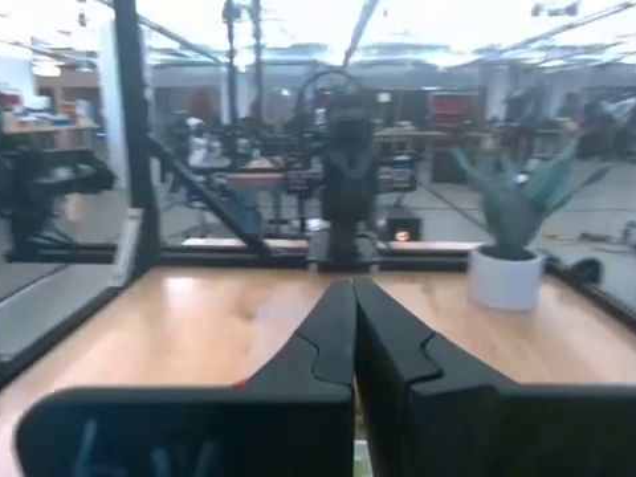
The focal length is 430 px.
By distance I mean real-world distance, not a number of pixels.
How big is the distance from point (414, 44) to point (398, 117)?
62.9 centimetres

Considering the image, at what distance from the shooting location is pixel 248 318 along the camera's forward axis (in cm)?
58.4

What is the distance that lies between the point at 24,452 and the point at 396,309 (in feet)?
0.22

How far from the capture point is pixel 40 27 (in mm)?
3715

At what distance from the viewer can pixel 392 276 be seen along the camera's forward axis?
2.486ft

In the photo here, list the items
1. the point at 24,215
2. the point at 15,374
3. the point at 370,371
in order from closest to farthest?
the point at 370,371 < the point at 15,374 < the point at 24,215

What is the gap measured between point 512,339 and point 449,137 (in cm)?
373.0

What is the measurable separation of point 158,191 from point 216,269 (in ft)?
0.58

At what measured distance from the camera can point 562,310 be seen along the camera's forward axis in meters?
0.62

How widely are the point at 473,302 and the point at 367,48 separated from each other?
11.990 ft

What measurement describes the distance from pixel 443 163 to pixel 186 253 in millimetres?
3595

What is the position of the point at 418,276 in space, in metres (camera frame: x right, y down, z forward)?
(0.174, 0.066, 0.759)

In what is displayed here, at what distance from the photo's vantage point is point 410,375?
6.4 centimetres

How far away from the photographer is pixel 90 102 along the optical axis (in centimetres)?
390.0

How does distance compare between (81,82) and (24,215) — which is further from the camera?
(81,82)

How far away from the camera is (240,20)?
2824 millimetres

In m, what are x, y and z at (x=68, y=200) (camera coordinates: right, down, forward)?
(-0.533, -0.081, 0.903)

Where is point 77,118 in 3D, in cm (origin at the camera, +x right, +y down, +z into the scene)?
(-221.4, -110.5, 389.5)

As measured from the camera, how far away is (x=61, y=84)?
3.79 metres

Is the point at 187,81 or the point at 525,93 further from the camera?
the point at 525,93

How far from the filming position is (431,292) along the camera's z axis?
0.68 m

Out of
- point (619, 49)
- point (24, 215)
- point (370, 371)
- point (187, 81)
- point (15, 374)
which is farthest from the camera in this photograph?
point (619, 49)

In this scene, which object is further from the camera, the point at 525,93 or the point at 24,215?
the point at 525,93
